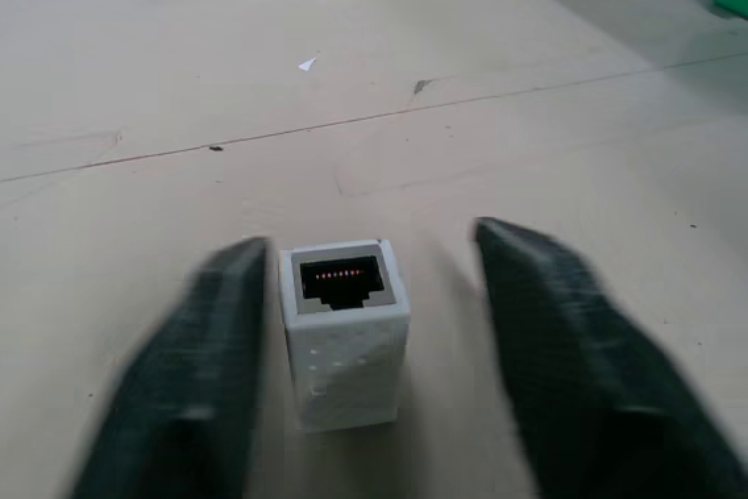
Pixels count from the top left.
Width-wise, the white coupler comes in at 2.0 cm.
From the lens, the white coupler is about 8.2 cm away.
